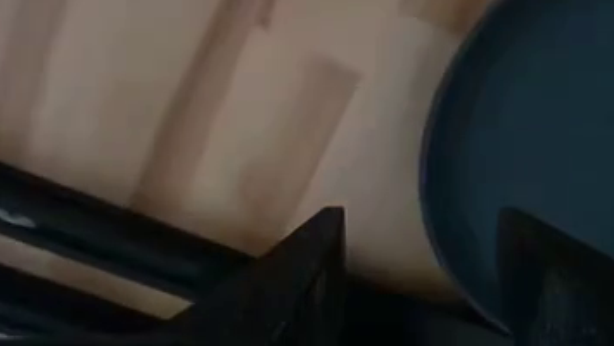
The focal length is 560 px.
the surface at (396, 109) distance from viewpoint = 231 mm
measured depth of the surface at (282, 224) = 263 mm
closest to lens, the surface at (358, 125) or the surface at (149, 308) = The surface at (358, 125)
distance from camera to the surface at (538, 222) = 95 mm
